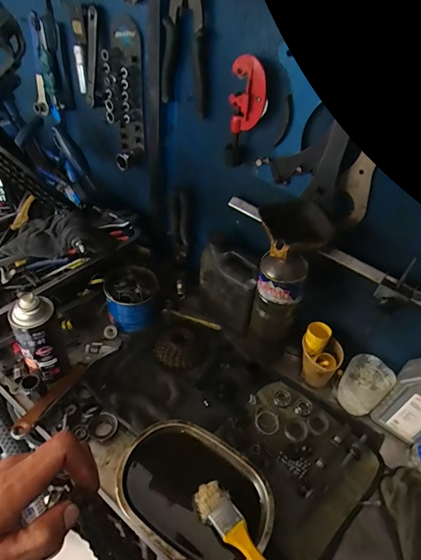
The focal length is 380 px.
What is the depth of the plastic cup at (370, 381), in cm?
64.0
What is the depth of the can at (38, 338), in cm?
60.0
